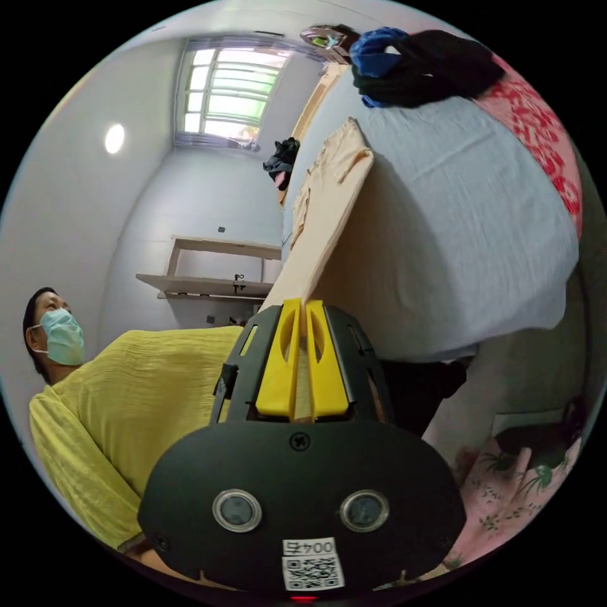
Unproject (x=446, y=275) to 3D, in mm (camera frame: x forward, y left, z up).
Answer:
(210, -210, 47)

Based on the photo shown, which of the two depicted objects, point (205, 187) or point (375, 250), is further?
point (205, 187)

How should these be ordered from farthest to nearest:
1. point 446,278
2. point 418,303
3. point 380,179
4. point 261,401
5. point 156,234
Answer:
point 156,234 → point 380,179 → point 418,303 → point 446,278 → point 261,401

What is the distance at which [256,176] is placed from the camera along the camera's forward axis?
297.0 centimetres

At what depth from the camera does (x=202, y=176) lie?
256.6 centimetres

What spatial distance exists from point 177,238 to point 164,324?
53.31 inches

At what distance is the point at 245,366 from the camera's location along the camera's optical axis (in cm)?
7.3

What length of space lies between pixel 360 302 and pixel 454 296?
0.658 ft

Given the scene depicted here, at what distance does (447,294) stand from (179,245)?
337.6cm

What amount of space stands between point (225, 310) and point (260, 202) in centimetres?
208.8

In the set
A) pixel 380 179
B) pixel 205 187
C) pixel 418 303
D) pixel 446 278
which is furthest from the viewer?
pixel 205 187

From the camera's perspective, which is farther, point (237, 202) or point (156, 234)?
point (237, 202)

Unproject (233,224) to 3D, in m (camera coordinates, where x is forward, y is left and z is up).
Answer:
(2.692, 1.231, 1.430)

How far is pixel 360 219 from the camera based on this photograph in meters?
0.381

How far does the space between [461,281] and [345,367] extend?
0.785ft

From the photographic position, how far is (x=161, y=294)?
2.056 m

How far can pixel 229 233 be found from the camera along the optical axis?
8.697 ft

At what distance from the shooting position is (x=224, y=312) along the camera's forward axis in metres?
2.411

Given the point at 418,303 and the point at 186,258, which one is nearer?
the point at 418,303

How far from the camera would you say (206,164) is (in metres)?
2.615

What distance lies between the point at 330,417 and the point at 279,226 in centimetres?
317.5

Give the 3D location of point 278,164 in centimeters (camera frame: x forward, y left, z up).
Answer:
(194.7, 36.7, 196.3)

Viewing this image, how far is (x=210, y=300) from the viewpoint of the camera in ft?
7.798
